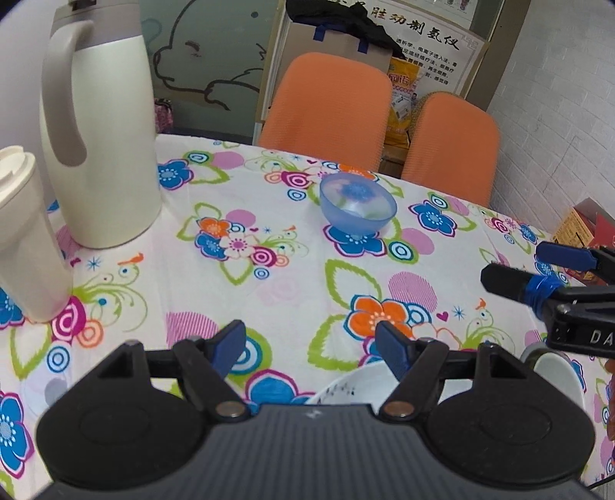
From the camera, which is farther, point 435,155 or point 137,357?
point 435,155

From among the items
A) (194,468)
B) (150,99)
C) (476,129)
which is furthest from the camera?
(476,129)

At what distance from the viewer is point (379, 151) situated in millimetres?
826

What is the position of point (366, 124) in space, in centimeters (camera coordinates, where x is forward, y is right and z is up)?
(79.5, 14.6, 39.7)

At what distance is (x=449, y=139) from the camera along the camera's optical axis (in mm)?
854

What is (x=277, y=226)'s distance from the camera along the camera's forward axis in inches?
13.38

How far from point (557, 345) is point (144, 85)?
35.3 cm

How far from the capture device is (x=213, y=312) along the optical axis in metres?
0.241

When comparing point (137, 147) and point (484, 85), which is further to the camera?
point (484, 85)

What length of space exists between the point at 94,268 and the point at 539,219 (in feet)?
3.897

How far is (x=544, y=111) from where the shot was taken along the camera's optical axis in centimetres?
74.7

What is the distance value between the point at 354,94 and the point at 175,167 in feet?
2.023

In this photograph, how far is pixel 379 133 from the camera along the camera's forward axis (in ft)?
2.623

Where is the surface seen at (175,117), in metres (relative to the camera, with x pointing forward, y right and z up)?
(1.292, -0.775, 0.759)

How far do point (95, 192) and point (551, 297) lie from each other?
1.156 feet

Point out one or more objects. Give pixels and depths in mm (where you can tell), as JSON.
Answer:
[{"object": "translucent blue bowl", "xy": [358, 203], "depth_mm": 380}, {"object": "white lidded tumbler", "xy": [23, 234]}, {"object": "tall white thermos jug", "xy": [104, 138], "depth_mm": 179}]

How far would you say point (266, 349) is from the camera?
0.232 meters

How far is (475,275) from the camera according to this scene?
369mm
